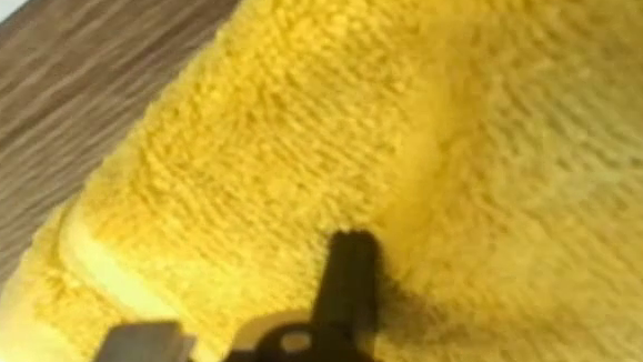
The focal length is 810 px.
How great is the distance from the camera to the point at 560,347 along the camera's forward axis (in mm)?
138

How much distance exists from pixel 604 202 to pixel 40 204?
15.0cm

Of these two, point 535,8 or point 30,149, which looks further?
point 30,149

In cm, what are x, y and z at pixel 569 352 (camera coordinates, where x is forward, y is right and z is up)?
(13.8, 4.3, -3.0)

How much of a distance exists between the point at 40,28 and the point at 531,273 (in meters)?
0.130

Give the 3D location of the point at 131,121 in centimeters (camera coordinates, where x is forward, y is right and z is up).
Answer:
(19.7, -4.2, 1.4)

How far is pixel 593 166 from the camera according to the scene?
12.5cm

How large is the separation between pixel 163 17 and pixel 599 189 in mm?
102

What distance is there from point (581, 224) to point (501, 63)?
3.0 centimetres

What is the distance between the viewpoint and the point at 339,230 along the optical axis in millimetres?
154

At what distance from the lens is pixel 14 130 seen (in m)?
0.219

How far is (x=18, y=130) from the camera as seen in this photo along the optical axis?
219 mm

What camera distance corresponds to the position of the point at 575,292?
0.441ft

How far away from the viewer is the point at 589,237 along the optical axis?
130 millimetres

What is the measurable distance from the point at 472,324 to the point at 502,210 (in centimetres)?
2.3

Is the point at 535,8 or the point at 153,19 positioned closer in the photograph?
the point at 535,8

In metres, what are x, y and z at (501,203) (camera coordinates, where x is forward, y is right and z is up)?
(0.133, 0.030, -0.004)

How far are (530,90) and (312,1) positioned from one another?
0.042 m

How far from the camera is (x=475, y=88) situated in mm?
132

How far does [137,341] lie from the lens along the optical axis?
12.2 cm
